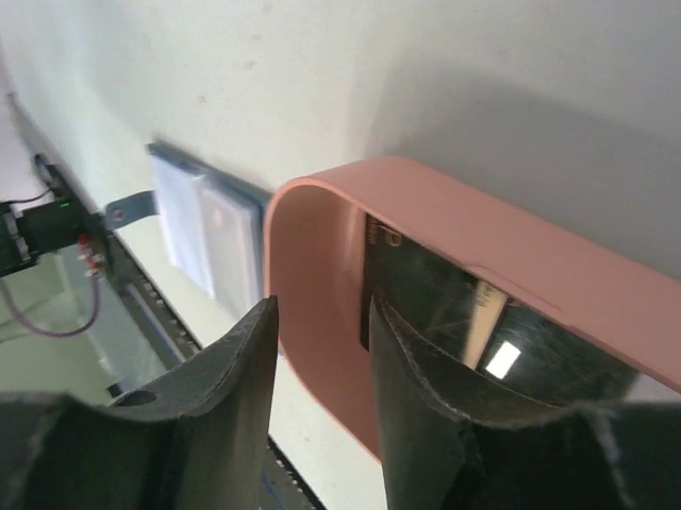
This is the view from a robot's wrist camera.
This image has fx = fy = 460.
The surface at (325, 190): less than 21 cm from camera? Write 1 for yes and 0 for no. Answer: 1
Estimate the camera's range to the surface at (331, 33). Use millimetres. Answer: 172 mm
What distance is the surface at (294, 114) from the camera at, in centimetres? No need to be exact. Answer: 21 cm
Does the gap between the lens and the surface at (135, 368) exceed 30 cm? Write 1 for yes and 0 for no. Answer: 1
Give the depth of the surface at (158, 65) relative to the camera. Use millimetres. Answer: 290 mm
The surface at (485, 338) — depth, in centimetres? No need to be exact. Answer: 15 cm
